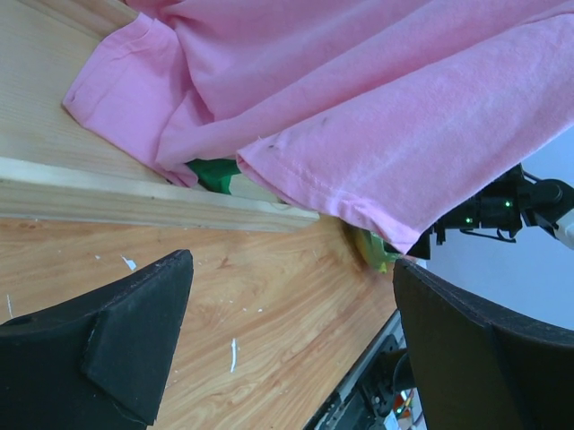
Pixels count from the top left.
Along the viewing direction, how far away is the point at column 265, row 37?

360 mm

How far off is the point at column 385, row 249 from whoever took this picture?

662 mm

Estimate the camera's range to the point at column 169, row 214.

334 mm

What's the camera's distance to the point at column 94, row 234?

290 mm

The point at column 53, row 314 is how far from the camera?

78 mm

